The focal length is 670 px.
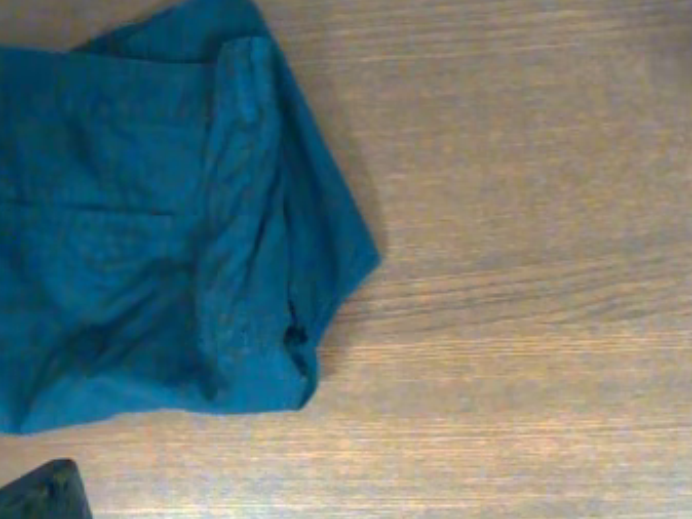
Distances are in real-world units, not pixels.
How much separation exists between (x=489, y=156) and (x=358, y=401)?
0.167 metres

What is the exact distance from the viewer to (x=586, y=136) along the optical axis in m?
0.387

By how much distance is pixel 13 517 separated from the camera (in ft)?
0.271

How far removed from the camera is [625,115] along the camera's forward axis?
38.3 centimetres

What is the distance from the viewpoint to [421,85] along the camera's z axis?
1.362 feet

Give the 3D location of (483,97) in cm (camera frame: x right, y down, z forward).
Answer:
(8.5, -10.0, 40.5)

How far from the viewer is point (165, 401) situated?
1.229 feet

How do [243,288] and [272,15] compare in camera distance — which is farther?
[272,15]

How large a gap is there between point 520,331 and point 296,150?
0.172 metres

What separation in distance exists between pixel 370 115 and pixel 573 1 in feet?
0.475

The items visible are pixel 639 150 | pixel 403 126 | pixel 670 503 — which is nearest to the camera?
pixel 670 503

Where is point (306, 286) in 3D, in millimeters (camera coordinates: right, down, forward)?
(-21, 15, 387)

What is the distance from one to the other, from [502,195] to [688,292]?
4.76 inches

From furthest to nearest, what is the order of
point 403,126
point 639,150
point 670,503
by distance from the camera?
point 403,126
point 639,150
point 670,503

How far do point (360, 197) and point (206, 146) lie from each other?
96 mm

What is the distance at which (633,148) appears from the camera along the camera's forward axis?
37.9 centimetres

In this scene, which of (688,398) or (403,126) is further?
(403,126)

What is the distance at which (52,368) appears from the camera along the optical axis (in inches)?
15.64

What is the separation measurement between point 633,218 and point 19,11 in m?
0.440

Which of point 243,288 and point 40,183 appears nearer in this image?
point 243,288

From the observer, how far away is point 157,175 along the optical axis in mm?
427

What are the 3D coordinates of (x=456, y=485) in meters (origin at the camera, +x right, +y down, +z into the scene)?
(0.064, 0.130, 0.379)

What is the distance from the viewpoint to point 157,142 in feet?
1.397
